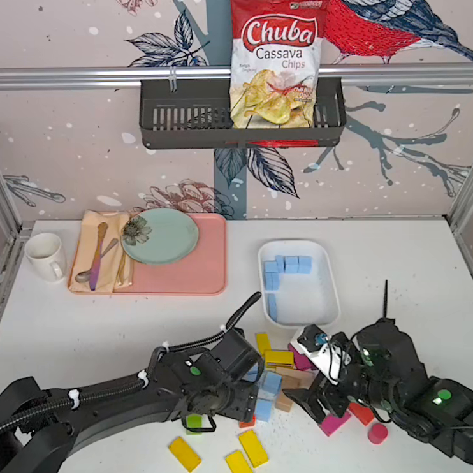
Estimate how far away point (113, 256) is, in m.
1.141
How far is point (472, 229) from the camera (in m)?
1.214
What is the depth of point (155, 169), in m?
1.141
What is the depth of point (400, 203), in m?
1.218
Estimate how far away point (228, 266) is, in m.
1.127
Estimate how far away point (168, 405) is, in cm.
56.7
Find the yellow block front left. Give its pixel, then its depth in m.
(190, 461), 0.839 m
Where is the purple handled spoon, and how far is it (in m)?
(102, 227), 1.211 m
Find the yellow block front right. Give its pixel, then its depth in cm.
(255, 451), 85.0 cm
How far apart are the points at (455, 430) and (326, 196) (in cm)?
77.1
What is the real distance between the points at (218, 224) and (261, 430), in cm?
54.5
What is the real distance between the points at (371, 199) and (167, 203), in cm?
53.6
